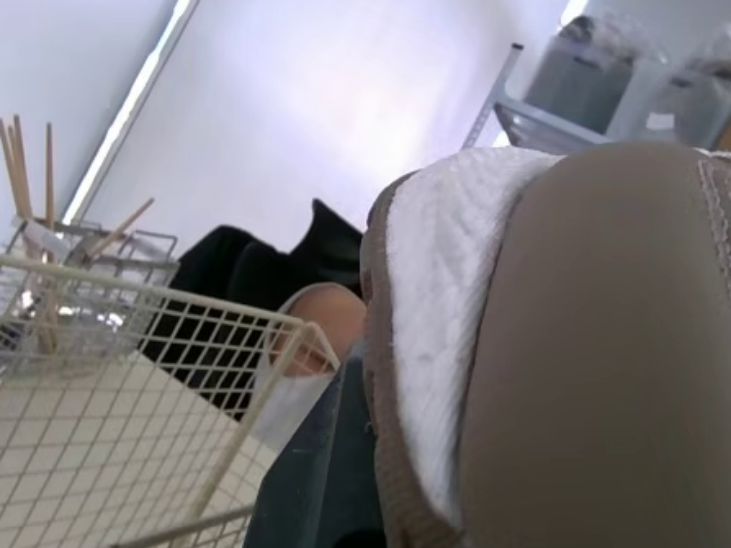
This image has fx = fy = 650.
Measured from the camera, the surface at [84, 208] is 1.040 m away.
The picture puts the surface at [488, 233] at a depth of 0.071 m.
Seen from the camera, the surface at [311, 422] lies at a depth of 0.073 m.
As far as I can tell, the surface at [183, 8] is 1.057 m from the camera.
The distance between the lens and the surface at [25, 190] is 0.641 m.
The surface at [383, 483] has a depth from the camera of 0.062 m.
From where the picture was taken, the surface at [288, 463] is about 0.069 m away.
